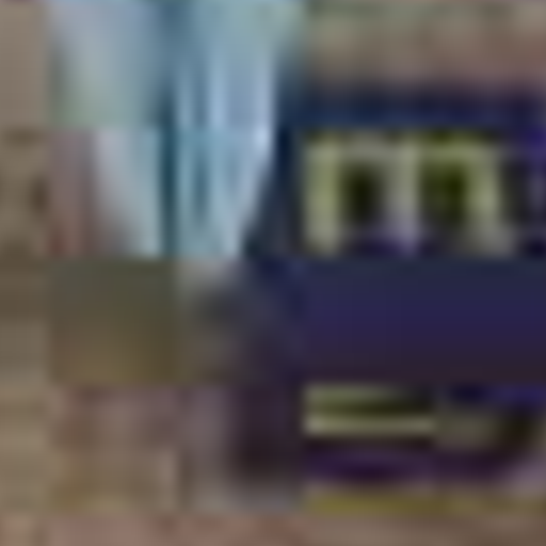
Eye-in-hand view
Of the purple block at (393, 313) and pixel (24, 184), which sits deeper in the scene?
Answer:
pixel (24, 184)
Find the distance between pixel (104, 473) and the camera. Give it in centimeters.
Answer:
20.4 cm
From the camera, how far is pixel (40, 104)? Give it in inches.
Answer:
9.1 in
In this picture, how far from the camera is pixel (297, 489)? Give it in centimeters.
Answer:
20.4 cm
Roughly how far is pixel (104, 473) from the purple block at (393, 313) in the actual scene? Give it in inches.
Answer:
2.0 in
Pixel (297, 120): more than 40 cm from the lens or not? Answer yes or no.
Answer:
no
